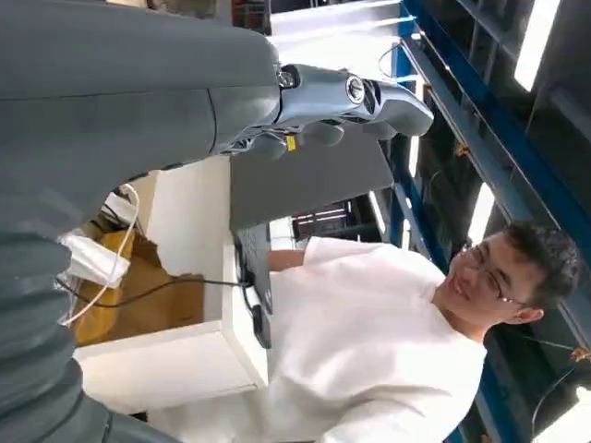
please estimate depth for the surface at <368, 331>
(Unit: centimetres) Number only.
72.0
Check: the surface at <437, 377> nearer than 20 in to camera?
No
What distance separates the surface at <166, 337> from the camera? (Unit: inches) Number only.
20.7
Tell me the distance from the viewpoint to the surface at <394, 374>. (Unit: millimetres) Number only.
669
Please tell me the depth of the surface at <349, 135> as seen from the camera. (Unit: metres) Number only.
0.649
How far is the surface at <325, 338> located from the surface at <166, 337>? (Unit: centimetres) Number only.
30.2
